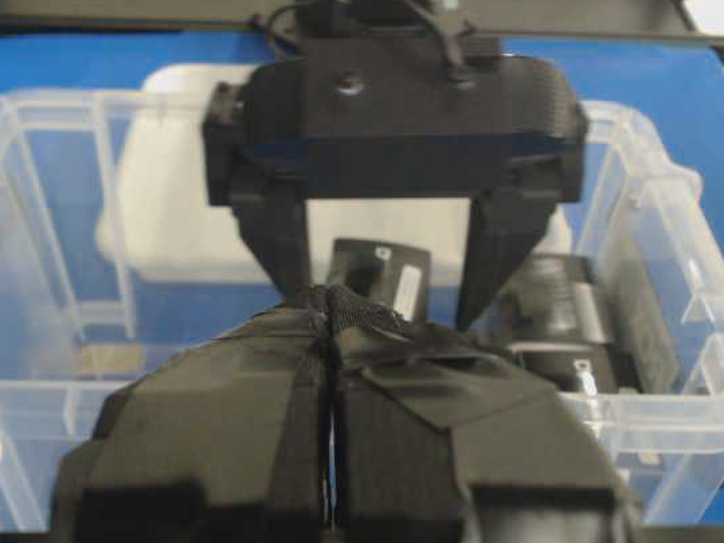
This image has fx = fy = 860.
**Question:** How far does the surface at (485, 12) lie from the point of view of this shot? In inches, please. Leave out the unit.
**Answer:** 29.5

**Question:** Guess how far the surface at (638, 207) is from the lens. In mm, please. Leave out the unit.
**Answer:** 374

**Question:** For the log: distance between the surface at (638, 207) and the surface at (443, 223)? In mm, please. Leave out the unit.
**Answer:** 142

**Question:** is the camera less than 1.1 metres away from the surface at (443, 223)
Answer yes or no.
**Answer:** Yes.

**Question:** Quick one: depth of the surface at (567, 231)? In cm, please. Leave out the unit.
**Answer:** 43.2

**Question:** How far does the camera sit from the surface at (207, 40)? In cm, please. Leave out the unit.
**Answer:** 68.4

